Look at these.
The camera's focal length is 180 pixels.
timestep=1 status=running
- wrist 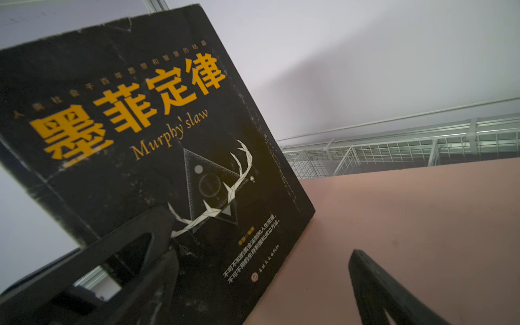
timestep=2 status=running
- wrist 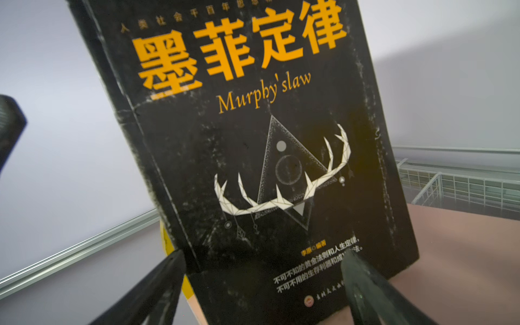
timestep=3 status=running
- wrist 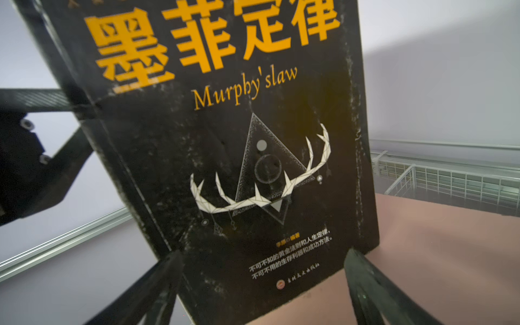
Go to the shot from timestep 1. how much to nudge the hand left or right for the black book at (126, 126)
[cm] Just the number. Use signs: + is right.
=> -8.8
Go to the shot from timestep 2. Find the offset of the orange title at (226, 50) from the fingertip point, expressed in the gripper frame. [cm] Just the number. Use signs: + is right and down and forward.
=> (-1.7, -9.1, 4.8)
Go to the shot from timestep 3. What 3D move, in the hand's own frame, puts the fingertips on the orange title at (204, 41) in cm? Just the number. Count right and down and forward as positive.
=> (-2.8, -9.5, 4.7)
